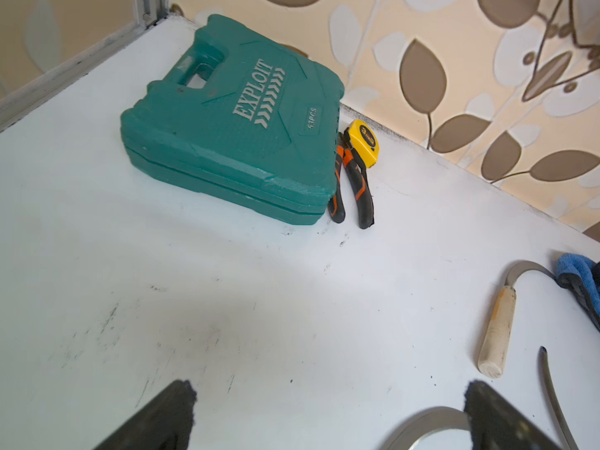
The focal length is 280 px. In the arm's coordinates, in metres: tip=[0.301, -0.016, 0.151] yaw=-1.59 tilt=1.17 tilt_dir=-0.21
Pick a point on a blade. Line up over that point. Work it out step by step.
Blade: at (544, 355)
Where the gripper would land: (248, 433)
Error right in the picture ≈ 0.361 m
Error up in the picture ≈ 0.090 m
Picture right, in the arm's axes = (cos(yaw), sin(yaw)) = (cos(-1.59), sin(-1.59)) = (-0.019, -1.000)
Picture up, in the arm's axes = (-sin(yaw), cos(yaw)) = (1.000, -0.019)
Move = error right · picture right + error up · picture up = 0.361 · (-0.019, -1.000) + 0.090 · (1.000, -0.019) = (0.083, -0.363) m
Target = tip + move = (0.301, -0.016) + (0.083, -0.363) = (0.384, -0.379) m
Length of the move = √(0.083² + (-0.363)²) = 0.372 m
Lined up to begin with (within 0.02 m)? 0.372 ≥ 0.02, so no
